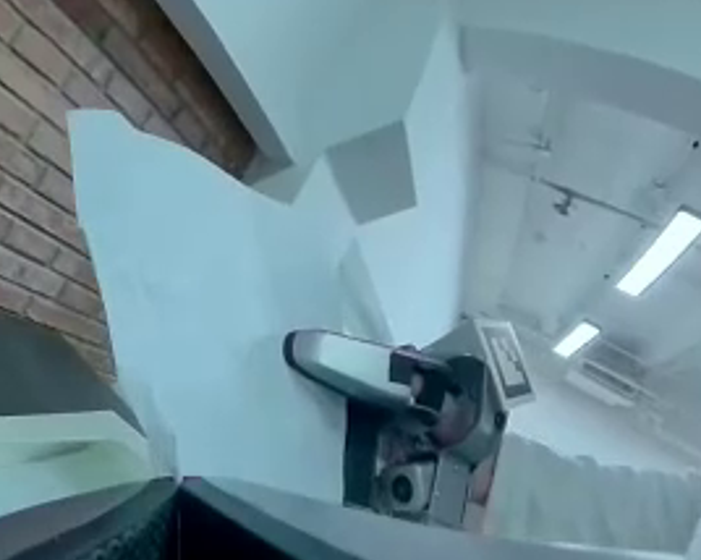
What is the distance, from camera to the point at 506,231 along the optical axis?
412.4cm

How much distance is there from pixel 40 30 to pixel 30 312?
1.778ft

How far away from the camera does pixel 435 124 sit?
126.2cm

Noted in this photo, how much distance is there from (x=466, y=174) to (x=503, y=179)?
2.167 feet

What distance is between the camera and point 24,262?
0.558m

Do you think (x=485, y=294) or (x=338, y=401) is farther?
(x=485, y=294)

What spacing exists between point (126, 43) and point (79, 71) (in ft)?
0.393

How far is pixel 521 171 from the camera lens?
3.238m

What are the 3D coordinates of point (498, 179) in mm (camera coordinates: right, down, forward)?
(1225, -794, 3440)

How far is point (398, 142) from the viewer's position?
1074mm

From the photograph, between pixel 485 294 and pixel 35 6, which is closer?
pixel 35 6

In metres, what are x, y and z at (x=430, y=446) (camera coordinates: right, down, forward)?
(0.055, 0.102, 0.258)

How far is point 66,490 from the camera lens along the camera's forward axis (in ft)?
0.854

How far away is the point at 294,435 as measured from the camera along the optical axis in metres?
0.214

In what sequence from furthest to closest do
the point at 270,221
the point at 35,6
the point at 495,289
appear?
1. the point at 495,289
2. the point at 35,6
3. the point at 270,221

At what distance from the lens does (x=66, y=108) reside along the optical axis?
54.4 cm

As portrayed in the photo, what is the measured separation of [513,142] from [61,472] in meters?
3.279

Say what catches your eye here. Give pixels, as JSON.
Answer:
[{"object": "sheet", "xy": [200, 325]}]
